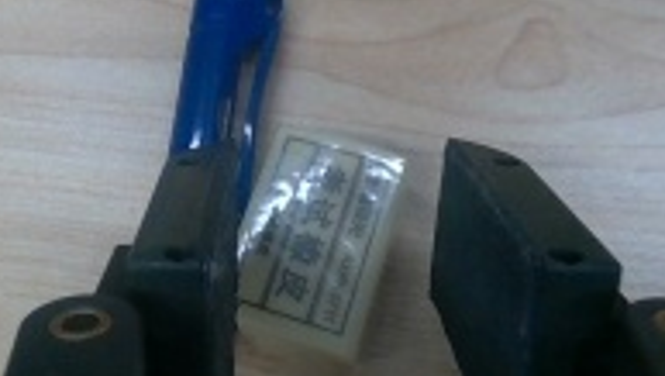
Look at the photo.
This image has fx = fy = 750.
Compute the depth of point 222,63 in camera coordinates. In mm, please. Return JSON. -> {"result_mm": 124}
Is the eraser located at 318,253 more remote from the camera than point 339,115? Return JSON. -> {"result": false}
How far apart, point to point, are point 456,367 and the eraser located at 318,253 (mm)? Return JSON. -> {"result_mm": 28}
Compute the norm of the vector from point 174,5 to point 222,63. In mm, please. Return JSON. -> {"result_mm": 24}
